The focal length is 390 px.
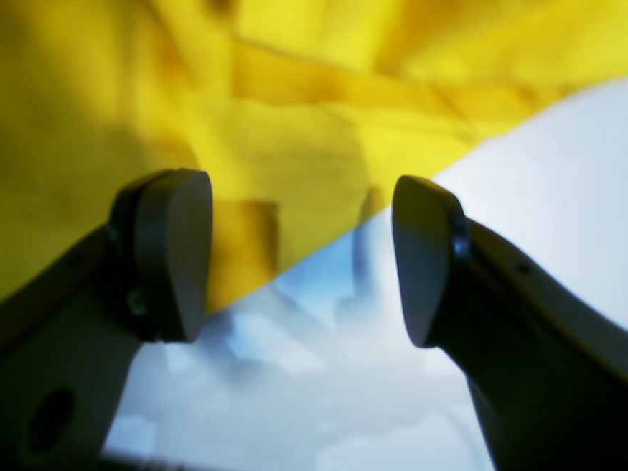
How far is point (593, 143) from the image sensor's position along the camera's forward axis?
0.128m

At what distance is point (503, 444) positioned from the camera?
0.249 feet

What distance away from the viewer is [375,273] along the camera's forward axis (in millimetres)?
133

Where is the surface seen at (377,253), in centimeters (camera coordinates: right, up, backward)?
(2.1, -0.6, -13.1)

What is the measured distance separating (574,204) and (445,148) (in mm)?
48

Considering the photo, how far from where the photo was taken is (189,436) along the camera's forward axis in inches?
5.64

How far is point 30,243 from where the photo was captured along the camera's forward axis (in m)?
0.121

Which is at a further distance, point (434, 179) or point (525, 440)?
point (434, 179)

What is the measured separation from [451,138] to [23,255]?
140mm

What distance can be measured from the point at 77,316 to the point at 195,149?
0.064 metres

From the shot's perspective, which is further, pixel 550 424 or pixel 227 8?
pixel 227 8

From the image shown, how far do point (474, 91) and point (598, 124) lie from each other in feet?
0.139

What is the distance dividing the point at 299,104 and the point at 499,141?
0.207ft

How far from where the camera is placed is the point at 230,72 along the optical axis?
114 millimetres

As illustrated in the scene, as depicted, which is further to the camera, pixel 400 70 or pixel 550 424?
pixel 400 70

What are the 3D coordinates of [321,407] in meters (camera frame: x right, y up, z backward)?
(0.003, -0.063, -0.145)

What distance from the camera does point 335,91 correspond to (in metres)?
0.118

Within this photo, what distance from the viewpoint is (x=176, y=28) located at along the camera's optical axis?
109 millimetres

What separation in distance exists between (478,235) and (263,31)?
3.18 inches

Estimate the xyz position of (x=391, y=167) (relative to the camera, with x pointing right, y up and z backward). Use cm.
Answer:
(2.4, 2.1, -12.5)

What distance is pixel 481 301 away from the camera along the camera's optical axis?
7.8cm
